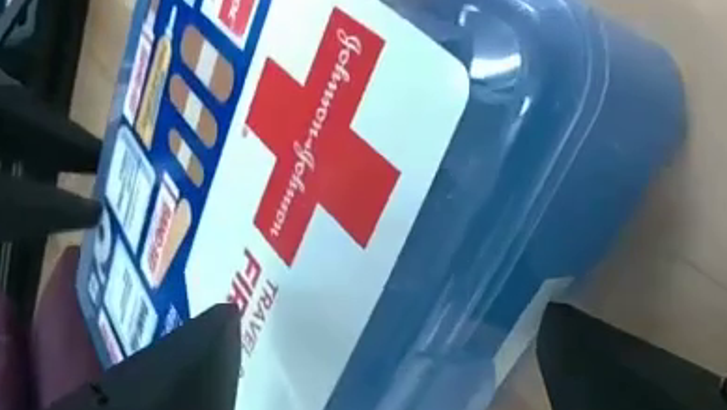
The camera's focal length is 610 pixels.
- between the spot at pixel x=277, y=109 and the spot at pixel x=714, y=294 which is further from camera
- The spot at pixel x=277, y=109
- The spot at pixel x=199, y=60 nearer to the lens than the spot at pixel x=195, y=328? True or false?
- False
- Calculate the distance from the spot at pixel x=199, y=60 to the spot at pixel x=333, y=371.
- About 83 millimeters
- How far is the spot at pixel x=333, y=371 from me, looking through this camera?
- About 108 millimeters
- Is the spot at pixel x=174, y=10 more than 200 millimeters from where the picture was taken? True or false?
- False
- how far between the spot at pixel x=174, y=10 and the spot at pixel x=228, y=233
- About 63 millimeters
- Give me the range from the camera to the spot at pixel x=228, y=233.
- About 135 millimeters
